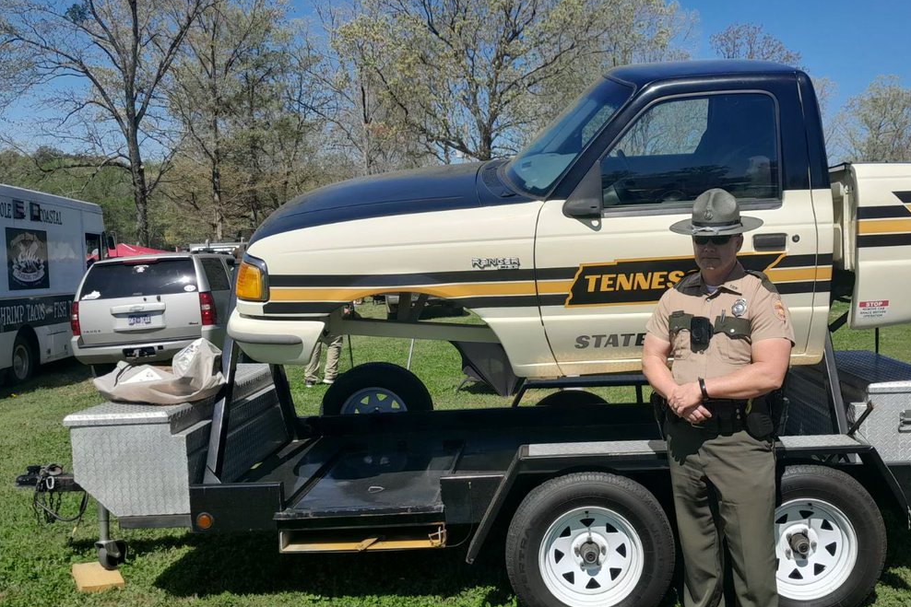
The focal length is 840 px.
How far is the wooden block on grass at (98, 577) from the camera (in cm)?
488.7
